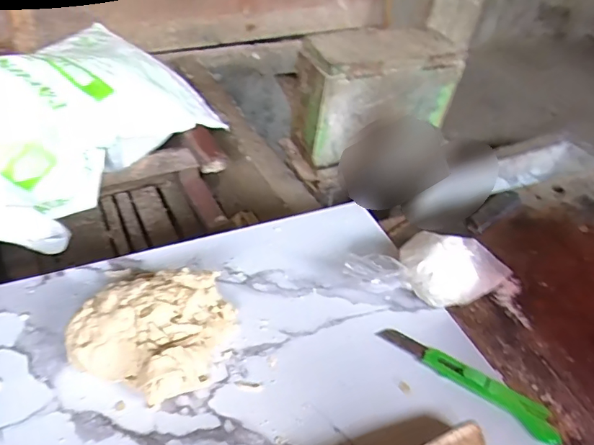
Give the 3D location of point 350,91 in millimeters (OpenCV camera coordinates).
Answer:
(107, -262, 951)

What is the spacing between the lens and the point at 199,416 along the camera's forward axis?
45.1cm

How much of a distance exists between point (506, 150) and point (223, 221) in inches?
58.82

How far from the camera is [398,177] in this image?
3.795ft

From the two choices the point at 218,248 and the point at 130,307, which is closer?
the point at 130,307

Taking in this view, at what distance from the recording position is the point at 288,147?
42.95 inches

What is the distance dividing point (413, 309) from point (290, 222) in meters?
0.208

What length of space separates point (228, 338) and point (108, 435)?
0.143 m

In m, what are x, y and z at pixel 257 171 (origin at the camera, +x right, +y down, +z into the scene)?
(-0.090, -0.119, 1.098)

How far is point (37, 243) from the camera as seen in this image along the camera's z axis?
81.5 centimetres

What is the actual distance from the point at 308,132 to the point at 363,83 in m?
0.151

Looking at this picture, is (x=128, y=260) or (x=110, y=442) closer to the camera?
(x=110, y=442)

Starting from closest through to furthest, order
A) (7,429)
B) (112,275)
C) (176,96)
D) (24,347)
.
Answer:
(7,429) < (24,347) < (112,275) < (176,96)

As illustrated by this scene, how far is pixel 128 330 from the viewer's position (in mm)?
455

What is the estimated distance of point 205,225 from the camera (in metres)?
1.133

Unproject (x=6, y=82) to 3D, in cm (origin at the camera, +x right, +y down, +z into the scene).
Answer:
(-53.5, -25.8, 87.9)

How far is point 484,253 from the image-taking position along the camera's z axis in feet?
2.040

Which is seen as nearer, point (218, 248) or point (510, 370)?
point (510, 370)

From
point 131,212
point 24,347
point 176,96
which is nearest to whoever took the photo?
point 24,347

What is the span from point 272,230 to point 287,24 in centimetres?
123.8

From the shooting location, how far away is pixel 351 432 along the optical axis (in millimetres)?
455

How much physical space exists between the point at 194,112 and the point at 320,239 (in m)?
0.590

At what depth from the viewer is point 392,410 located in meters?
0.476
